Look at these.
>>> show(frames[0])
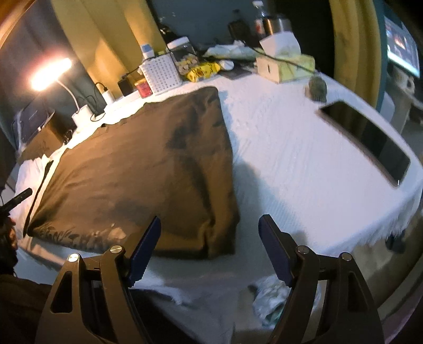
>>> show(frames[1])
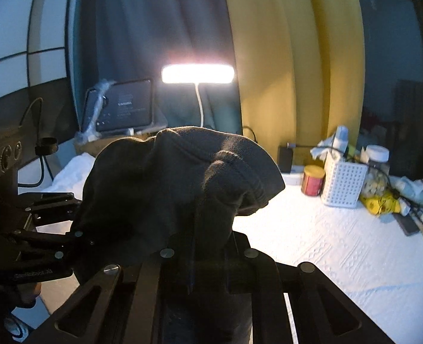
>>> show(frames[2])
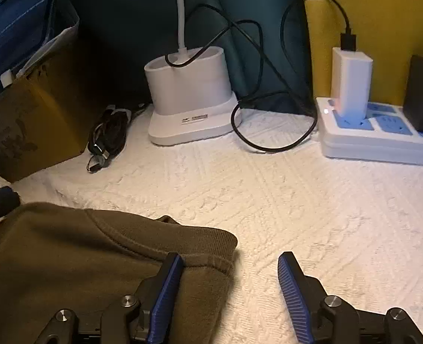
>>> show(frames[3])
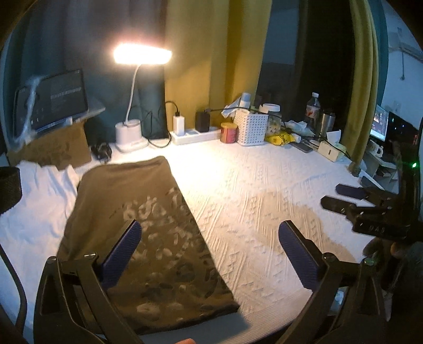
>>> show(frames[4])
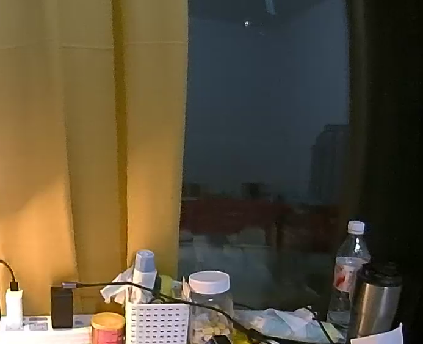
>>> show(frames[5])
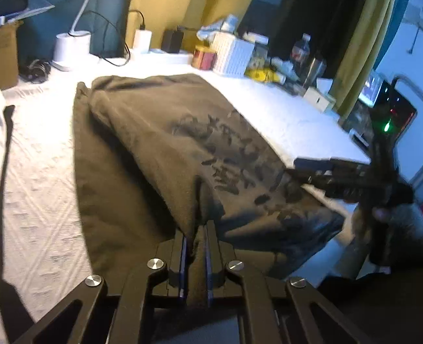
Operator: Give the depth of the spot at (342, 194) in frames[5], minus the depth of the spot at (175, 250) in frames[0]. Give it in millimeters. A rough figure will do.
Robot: 44 mm
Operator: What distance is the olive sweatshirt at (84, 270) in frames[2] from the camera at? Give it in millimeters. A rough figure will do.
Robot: 122 mm
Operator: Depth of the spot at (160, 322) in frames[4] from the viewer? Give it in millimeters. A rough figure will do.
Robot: 516 mm
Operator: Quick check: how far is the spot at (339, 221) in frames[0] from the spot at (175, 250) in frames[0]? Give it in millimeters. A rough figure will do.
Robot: 149 mm
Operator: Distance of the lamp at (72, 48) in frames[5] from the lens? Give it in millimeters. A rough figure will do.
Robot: 293 mm
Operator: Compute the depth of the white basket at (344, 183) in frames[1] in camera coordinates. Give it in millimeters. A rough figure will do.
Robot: 330 mm
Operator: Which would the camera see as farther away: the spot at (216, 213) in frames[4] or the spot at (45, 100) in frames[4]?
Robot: the spot at (216, 213) in frames[4]
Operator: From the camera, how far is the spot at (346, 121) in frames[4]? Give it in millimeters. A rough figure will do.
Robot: 1062 mm
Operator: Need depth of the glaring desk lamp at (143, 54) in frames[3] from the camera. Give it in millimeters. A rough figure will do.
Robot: 273 mm
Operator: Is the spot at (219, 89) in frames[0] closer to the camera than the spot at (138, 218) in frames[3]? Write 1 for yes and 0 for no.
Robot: 0
